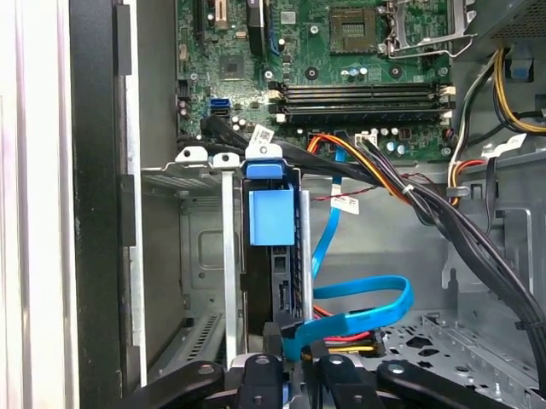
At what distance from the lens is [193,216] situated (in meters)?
0.32

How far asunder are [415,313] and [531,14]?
0.26 meters

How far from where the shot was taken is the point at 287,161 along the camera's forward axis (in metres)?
0.24

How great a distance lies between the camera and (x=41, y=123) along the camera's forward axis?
321 mm

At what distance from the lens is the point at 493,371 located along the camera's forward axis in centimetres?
20.6

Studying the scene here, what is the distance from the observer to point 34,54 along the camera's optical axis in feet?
1.05

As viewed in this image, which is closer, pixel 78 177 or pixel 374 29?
pixel 78 177

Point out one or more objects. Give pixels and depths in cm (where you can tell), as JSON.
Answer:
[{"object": "disk", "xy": [271, 217], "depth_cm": 16.0}, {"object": "metal drive cage", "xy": [201, 256], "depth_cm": 31.6}, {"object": "blue data cable", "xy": [362, 321]}]

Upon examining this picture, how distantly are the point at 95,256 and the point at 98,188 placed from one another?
29 millimetres

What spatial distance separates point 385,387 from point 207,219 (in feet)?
0.77

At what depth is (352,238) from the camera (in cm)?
31.9

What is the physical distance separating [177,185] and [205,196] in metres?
0.06

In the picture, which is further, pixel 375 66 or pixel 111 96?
pixel 375 66

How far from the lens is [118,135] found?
0.15 metres

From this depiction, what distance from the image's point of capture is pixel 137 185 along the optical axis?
0.495ft

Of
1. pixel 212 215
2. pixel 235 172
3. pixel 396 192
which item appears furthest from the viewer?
pixel 212 215

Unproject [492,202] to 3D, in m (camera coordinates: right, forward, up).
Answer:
(0.155, 0.234, 0.004)

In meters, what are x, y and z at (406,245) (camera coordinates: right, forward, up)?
(0.128, 0.319, -0.035)
